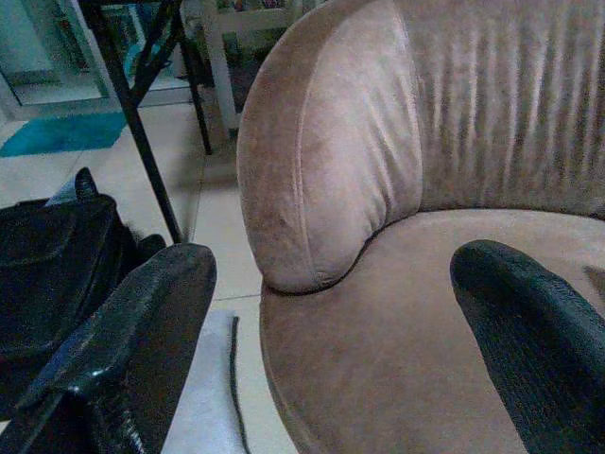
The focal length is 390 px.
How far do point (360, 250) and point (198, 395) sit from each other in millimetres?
432

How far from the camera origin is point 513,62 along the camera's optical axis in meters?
0.596

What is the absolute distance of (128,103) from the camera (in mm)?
888

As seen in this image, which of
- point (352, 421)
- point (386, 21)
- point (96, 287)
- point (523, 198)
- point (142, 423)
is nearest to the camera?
point (142, 423)

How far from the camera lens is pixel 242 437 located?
77.1 cm

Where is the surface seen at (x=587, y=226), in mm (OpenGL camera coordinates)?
(495, 1, -667)

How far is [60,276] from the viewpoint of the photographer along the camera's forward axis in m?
0.835

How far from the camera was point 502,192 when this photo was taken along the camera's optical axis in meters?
0.687

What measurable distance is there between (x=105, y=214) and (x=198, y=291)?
1.015 m

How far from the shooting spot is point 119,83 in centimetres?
85.2

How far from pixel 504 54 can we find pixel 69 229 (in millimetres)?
998

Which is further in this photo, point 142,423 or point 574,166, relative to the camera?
point 574,166

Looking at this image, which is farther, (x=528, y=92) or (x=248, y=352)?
(x=248, y=352)

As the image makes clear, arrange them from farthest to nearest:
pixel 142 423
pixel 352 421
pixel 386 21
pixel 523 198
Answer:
pixel 523 198
pixel 386 21
pixel 352 421
pixel 142 423

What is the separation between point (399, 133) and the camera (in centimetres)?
60.6

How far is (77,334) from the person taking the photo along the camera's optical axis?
64 mm

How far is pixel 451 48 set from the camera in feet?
1.934

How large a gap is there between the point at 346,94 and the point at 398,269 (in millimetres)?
277

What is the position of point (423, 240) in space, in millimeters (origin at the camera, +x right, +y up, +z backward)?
(203, -23, -657)

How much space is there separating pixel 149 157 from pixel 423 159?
69.4cm

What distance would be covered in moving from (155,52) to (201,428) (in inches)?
39.23

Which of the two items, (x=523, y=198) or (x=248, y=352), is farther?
(x=248, y=352)

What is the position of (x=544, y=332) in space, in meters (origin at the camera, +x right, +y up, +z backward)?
(0.043, -0.019, -0.068)
